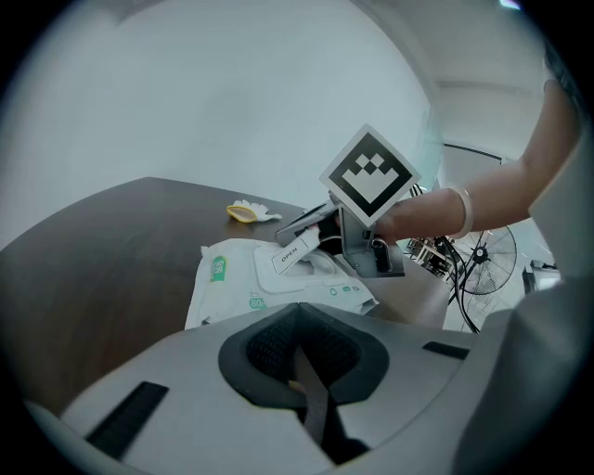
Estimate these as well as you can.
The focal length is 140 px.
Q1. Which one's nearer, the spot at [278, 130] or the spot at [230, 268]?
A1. The spot at [230, 268].

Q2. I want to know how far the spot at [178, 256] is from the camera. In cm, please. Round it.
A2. Approx. 16 centimetres.

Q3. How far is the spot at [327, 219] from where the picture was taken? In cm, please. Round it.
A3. Approx. 16 centimetres.

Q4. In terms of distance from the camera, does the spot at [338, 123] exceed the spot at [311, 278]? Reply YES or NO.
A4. YES.

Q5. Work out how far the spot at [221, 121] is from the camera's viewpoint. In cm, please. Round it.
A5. Approx. 49 centimetres.

